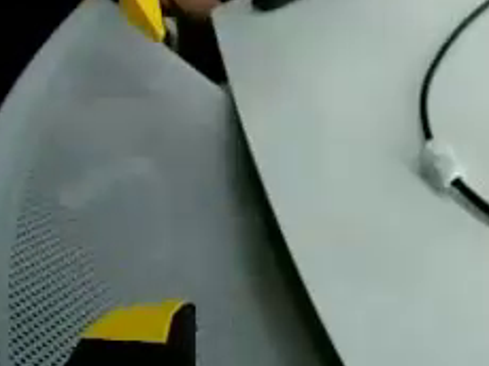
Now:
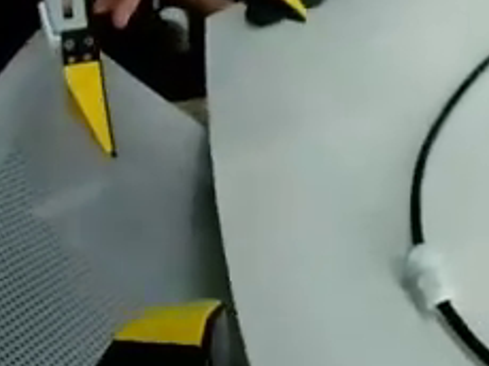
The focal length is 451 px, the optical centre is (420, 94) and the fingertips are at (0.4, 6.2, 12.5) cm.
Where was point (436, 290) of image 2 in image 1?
[450, 169]
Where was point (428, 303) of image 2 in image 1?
[444, 181]
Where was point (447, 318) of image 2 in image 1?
[462, 192]
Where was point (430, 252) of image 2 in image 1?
[442, 143]
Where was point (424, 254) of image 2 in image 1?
[436, 145]
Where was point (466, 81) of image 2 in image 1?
[454, 32]
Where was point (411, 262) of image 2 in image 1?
[426, 153]
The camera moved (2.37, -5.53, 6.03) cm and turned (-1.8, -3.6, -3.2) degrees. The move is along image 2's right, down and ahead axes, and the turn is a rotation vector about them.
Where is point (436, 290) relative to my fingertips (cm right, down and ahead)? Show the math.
In image 1: (450, 169)
Lens distortion: too large to triangulate
Depth by eye ~ 20.0 cm
Right of the camera ~ 0.7 cm
Down from the camera ~ 9.3 cm
Offset = (right, down, depth) - fingertips = (0.7, 9.3, 20.0) - (0.4, 6.2, 12.5) = (0.3, 3.1, 7.5) cm
Would closing now pinch that exact spot? no
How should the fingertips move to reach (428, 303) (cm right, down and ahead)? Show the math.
In image 1: (444, 181)
Lens distortion: too large to triangulate
Depth by eye ~ 19.8 cm
Right of the camera ~ 0.4 cm
Down from the camera ~ 9.9 cm
Offset = (right, down, depth) - fingertips = (0.4, 9.9, 19.8) - (0.4, 6.2, 12.5) = (0.0, 3.7, 7.3) cm
Would closing now pinch that exact spot? no
